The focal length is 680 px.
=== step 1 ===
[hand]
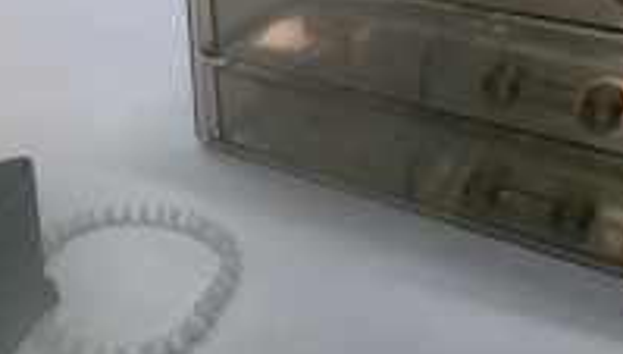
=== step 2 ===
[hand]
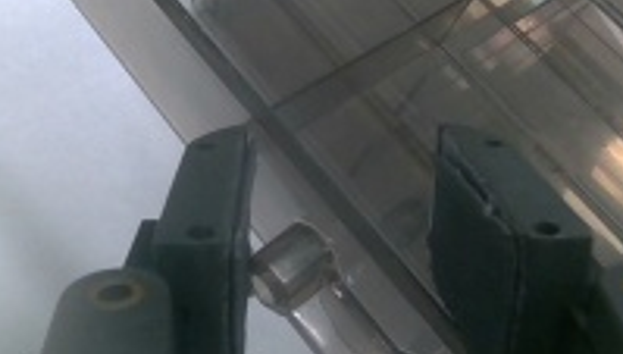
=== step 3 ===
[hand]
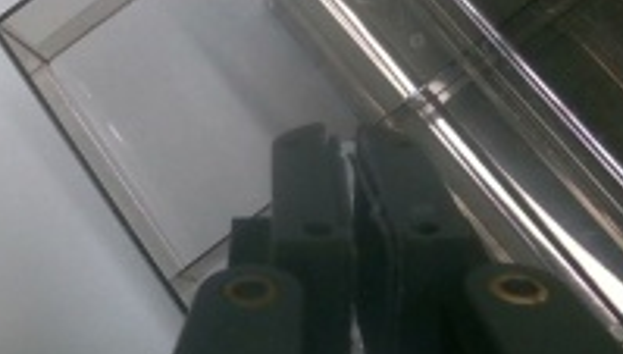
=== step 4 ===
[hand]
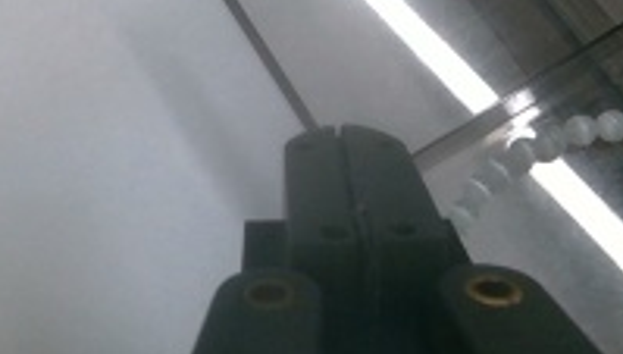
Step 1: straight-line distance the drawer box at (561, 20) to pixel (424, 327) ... 85 mm
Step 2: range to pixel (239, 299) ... 78 mm
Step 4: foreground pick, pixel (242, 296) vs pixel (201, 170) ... pixel (242, 296)
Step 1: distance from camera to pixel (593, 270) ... 200 mm
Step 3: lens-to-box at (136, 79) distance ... 250 mm
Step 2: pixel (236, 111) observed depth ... 97 mm
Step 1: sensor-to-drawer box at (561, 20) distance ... 167 mm
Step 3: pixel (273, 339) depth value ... 66 mm
